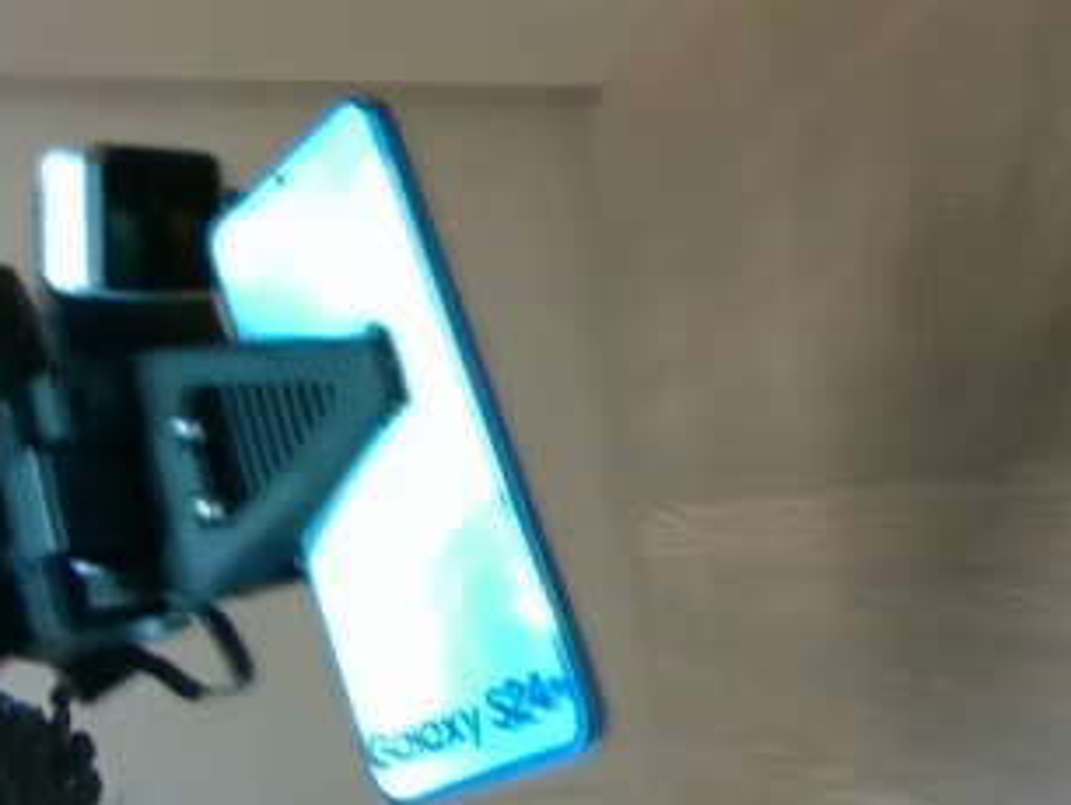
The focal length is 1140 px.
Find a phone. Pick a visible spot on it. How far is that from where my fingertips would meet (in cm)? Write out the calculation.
Where the fingertips would meet: at (617, 759), depth ~ 9.5 cm
Phone: at (425, 554), depth ~ 25.5 cm
Ahead = object depth - fingertip depth = 25.5 - 9.5 = 16.0 cm
Right of the fingertips ~ -4.3 cm
Down from the fingertips ~ 1.3 cm
Total distance = sqrt(ahead**2 + right**2 + down**2) = sqrt(16.0**2 + (-4.3)**2 + 1.3**2) = 16.6 cm
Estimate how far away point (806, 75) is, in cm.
64.1
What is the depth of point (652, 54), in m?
0.87
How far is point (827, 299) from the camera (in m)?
0.63
